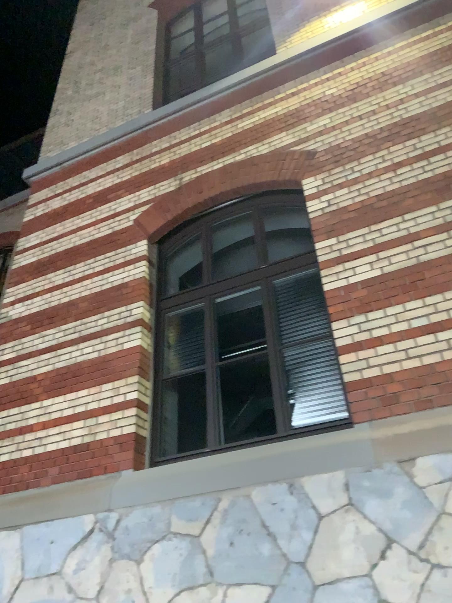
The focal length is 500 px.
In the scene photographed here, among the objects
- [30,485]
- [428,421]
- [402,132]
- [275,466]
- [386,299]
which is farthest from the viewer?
[402,132]

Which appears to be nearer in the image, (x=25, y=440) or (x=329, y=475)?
(x=329, y=475)

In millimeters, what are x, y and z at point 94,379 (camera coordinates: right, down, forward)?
(-1156, 741, 4426)

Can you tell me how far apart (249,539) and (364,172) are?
307cm

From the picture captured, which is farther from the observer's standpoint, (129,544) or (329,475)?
(129,544)

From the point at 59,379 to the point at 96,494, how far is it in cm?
132

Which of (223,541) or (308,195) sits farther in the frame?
(308,195)

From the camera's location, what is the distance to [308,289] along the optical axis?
433 cm

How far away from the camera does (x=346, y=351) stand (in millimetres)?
3549

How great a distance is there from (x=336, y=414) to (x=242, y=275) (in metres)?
1.64

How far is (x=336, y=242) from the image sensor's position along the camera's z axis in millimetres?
4086

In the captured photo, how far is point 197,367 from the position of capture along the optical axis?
4.41 metres

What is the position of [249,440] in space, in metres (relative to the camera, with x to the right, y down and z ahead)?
(0.19, 1.11, 3.83)

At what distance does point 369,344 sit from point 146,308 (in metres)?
2.13

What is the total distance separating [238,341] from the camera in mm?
4340

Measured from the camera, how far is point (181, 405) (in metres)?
4.53

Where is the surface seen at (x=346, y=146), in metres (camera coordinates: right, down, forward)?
(1.12, -1.38, 4.64)

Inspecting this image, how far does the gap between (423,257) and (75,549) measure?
3.25m

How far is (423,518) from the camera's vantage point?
2723mm

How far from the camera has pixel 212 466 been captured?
338 cm

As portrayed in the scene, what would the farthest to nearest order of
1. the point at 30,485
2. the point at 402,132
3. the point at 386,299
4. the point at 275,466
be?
the point at 402,132 > the point at 30,485 > the point at 386,299 > the point at 275,466

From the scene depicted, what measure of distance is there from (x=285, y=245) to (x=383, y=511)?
2.52m

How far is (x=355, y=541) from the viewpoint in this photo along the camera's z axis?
2.80m
